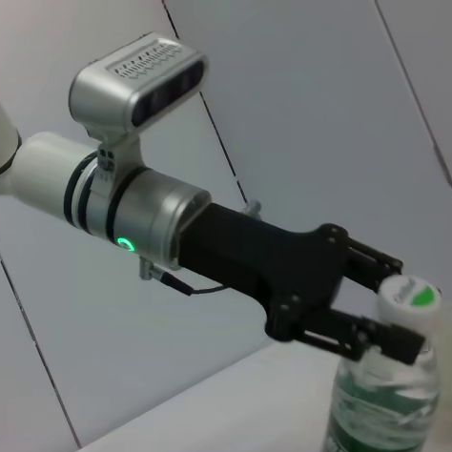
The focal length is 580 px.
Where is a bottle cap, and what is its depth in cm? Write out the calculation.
Location: (409, 300)
Opposite edges: (400, 325), (417, 278)
Size in the image = sqrt((417 - 400)**2 + (325 - 278)**2) = 50 px
Physical size ~ 3.0 cm
Distance from the camera = focal length * physical size / size in the image = 580 * 3.0 / 50 = 34.8 cm
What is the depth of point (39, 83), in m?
0.88
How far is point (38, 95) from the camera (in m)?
0.88
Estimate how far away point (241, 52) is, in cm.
82.7
